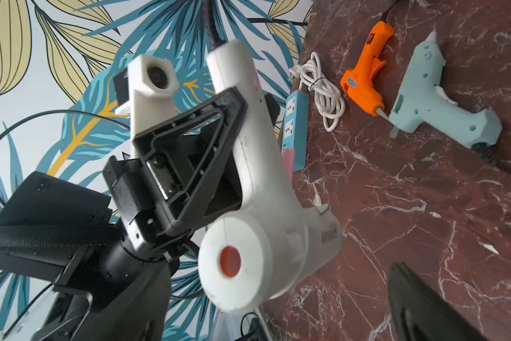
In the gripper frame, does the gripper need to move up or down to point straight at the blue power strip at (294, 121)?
down
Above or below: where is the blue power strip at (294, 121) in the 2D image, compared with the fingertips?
Above.
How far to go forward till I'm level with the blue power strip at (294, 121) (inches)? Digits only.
16.2
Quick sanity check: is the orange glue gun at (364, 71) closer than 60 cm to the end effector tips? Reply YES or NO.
YES.
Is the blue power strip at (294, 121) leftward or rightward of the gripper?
right
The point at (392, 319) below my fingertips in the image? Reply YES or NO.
YES.
